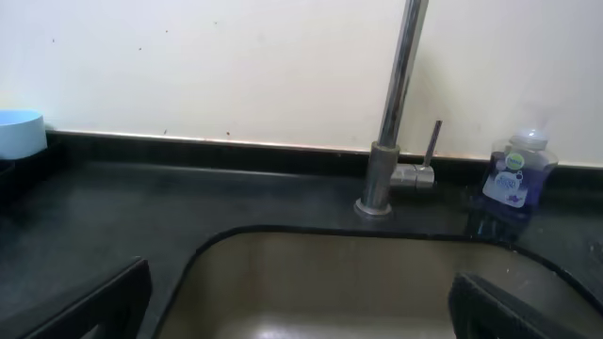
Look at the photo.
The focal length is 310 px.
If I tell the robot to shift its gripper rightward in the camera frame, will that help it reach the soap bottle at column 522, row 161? yes
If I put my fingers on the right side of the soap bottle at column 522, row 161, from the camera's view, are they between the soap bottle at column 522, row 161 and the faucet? no
